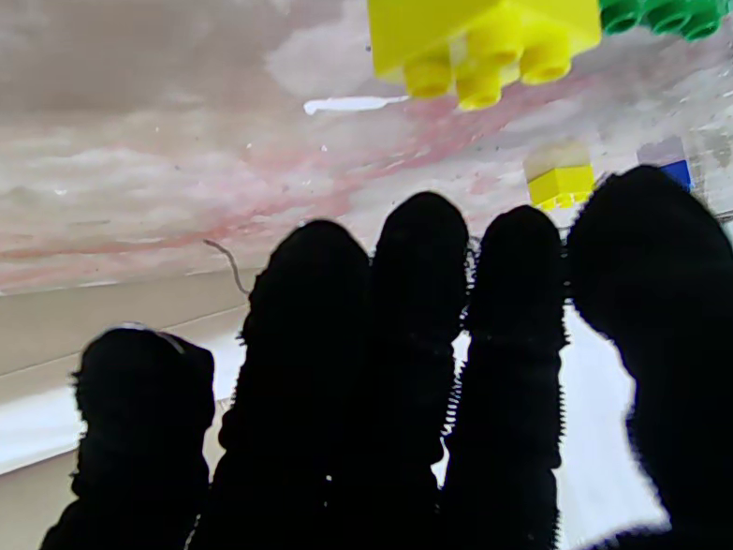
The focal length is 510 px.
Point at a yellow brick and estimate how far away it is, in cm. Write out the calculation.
Location: (474, 33)
Edge pixels: (373, 43), (598, 43)
Size in the image = 598 - 373 = 225 px
Real size: about 4.4 cm
Distance from the camera = focal length * real size / size in the image = 510 * 4.4 / 225 = 10.0 cm
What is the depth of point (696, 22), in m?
0.134
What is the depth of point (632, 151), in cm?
32.8
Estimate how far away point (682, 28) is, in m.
0.138
